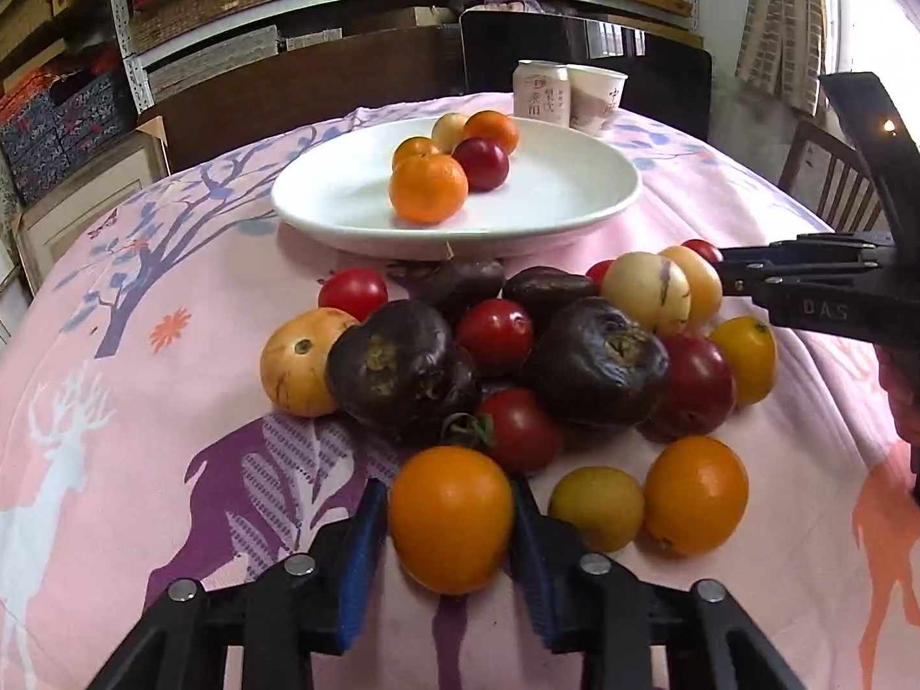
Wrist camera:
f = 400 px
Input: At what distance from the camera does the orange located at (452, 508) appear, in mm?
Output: 95 millimeters
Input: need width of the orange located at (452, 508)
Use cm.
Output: 3.3 centimeters
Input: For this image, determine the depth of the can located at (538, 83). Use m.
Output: 0.314 meters
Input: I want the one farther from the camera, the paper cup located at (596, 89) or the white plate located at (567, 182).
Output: the paper cup
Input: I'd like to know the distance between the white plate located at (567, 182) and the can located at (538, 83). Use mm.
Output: 169 millimeters
